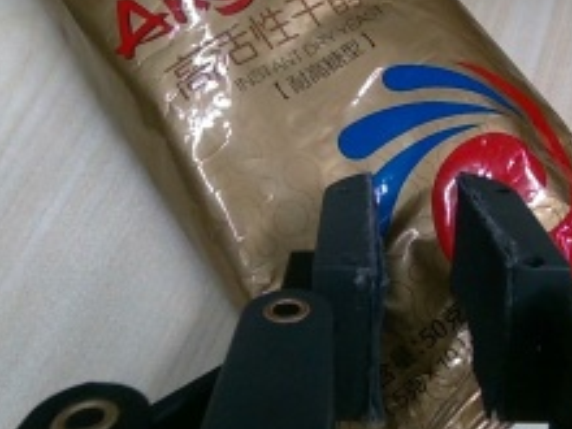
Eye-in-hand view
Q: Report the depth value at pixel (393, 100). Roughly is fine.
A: 10 cm.
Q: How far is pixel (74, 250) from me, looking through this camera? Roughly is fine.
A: 13 cm.
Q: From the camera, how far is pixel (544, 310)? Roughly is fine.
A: 7 cm.
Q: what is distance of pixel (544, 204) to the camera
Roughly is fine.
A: 10 cm.
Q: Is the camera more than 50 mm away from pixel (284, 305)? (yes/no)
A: Yes.
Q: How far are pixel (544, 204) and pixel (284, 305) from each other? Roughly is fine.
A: 5 cm.
